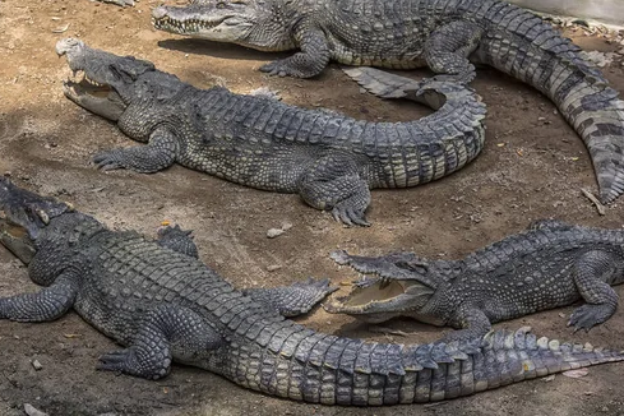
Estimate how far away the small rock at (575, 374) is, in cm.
537.1
